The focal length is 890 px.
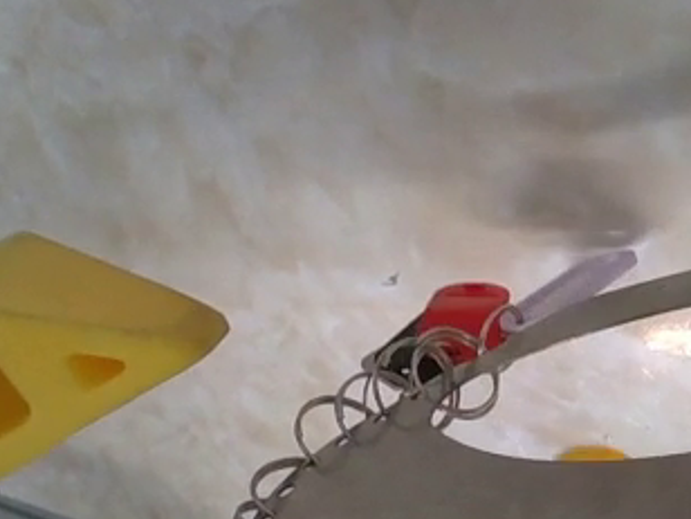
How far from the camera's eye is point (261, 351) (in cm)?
38.5

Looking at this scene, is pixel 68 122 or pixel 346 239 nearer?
pixel 346 239

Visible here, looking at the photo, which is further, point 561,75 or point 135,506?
point 135,506

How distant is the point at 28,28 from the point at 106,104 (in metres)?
0.05

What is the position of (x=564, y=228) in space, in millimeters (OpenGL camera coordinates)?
(65, 9, -260)

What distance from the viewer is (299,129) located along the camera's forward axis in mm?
321

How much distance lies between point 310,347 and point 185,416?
0.12 metres

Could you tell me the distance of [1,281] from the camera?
4.65 inches

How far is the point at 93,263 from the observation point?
0.424 ft

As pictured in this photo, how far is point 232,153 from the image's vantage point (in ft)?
1.15

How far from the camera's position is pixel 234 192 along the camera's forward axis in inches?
14.09

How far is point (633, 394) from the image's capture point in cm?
26.2

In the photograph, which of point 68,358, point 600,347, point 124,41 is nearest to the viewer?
point 68,358

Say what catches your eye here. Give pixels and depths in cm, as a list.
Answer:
- desk [212,5]: 32.9 cm

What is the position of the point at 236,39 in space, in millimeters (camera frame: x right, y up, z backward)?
(-36, 75, -327)

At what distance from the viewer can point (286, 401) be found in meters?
0.39

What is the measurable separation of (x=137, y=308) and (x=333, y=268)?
0.22 metres

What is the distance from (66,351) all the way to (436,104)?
0.605ft
